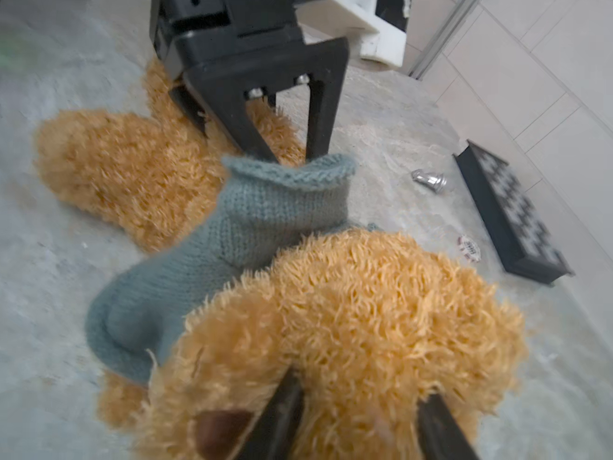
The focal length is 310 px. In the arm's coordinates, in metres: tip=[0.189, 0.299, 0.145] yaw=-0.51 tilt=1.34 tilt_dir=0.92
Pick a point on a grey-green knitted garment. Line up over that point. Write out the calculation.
Grey-green knitted garment: pixel (276, 204)
Going straight down, the gripper lands at: (345, 382)
Error right in the picture: about -0.035 m
Error up in the picture: about 0.039 m
Picture right, in the arm's axes = (cos(yaw), sin(yaw)) = (cos(-0.51), sin(-0.51)) = (0.873, -0.488)
Picture up, in the arm's axes = (-sin(yaw), cos(yaw)) = (0.488, 0.873)
Move = error right * picture right + error up * picture up = -0.035 * (0.873, -0.488) + 0.039 * (0.488, 0.873) = (-0.012, 0.051) m
New position = tip + move = (0.189, 0.299) + (-0.012, 0.051) = (0.177, 0.350) m
Distance to move = sqrt((-0.012)^2 + 0.051^2) = 0.052 m
Lined up to begin with (within 0.02 m)? 0.052 >= 0.02, so no
